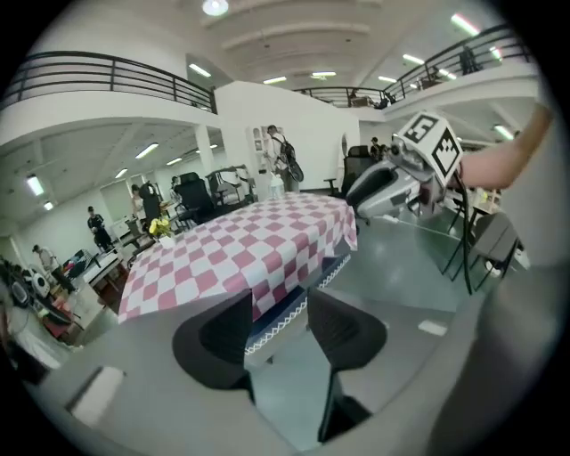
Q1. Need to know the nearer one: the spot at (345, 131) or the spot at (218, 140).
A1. The spot at (345, 131).

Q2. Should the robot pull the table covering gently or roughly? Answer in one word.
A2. Gently

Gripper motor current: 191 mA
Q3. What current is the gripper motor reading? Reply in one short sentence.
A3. The gripper motor current reads 191 mA.

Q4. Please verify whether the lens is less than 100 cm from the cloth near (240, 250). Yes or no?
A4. Yes.

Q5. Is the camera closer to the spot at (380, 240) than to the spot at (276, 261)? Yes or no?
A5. No.

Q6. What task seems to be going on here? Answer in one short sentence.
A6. Someone seems to be using hand-held grippers to handle or straighten a tablecloth.

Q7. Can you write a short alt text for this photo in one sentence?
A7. A fisheye view from a gripper facing a checked cloth on a table in a busy indoor workspace.

